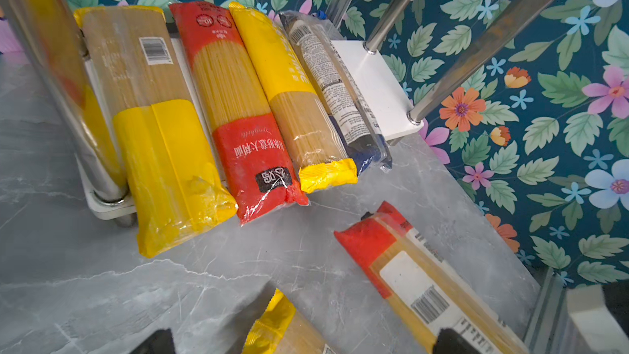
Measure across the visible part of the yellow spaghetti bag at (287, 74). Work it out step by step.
True size ≈ 25.2 cm
Edges: (262, 13), (332, 186)
Size in pixels = √((332 - 262)² + (186 - 13)²) = 187 px
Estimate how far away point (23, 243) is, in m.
0.26
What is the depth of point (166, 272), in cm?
29.3
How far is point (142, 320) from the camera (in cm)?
26.8
